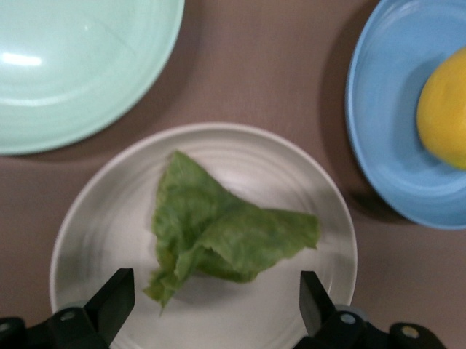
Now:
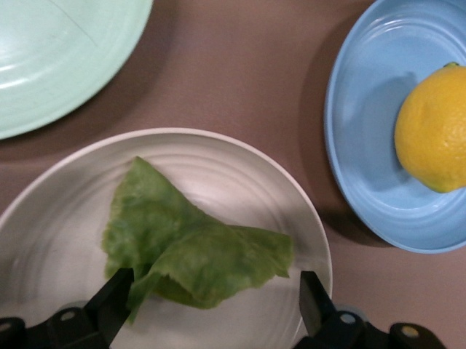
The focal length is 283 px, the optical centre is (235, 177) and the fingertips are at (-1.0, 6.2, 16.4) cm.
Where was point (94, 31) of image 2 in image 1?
[132, 41]
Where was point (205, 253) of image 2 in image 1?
[241, 229]
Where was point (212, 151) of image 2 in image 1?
[242, 142]
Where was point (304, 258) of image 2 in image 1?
[330, 235]
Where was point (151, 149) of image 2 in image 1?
[187, 143]
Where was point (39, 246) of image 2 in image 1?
[99, 232]
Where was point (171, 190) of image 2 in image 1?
[207, 178]
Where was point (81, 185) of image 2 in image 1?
[130, 178]
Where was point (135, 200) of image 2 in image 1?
[177, 187]
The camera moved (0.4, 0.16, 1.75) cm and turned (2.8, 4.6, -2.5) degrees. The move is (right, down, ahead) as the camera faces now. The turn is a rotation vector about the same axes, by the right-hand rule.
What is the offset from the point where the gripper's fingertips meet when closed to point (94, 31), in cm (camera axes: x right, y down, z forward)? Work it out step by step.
Same point in image 1: (132, 41)
Lens distortion: small
Corrected for the turn = (132, 41) rotated by (-2.8, -4.6, 2.5) degrees = (114, 49)
Disparity in x = 114 - 94 = 20 px
Pixels from centre = 114 - 235 = -121 px
Depth = (focal length * move right - pixels from centre * move ahead) / disparity = (283 * 0.4 - (-121) * 1.75) / 20 = (113.2 - (-211.75)) / 20 = 324.95 / 20 = 16.2 cm
Right of the camera ~ -8.2 cm
Down from the camera ~ -8.5 cm
Offset = (right, down, depth) - fingertips = (-8.2, -8.5, 16.2) - (-1.0, 6.2, 16.4) = (-7.2, -14.7, -0.2) cm
If I closed now, would that point be between the fingertips? no
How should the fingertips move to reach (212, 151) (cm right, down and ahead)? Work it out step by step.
Same point in image 1: (242, 142)
Lens distortion: small
Corrected for the turn = (242, 142) rotated by (-2.8, -4.6, 2.5) degrees = (221, 156)
Disparity in x = 221 - 212 = 9 px, too small to triangulate
Depth ~ 16.6 cm
Right of the camera = (x - centre x) * depth / focal length = (212 - 235) * 16.6 / 283 = -1.3 cm
Down from the camera = (y - centre y) * depth / focal length = (151 - 177) * 16.6 / 283 = -1.5 cm
Offset = (right, down, depth) - fingertips = (-1.3, -1.5, 16.6) - (-1.0, 6.2, 16.4) = (-0.3, -7.7, 0.2) cm
If I closed now, would that point be between the fingertips? no
